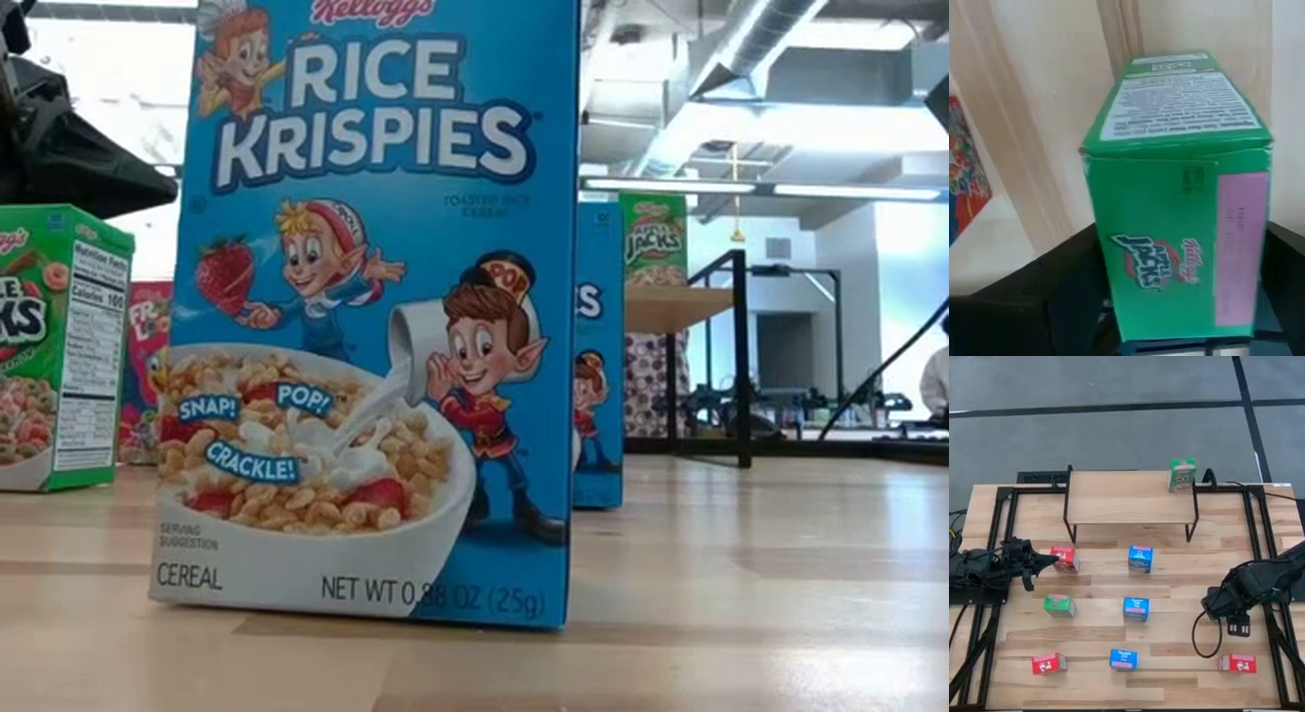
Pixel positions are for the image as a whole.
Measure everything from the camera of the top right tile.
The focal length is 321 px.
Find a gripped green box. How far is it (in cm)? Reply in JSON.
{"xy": [1182, 198], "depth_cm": 7.7}
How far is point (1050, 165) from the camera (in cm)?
21.1
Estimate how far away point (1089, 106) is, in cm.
19.0
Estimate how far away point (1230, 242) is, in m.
0.08
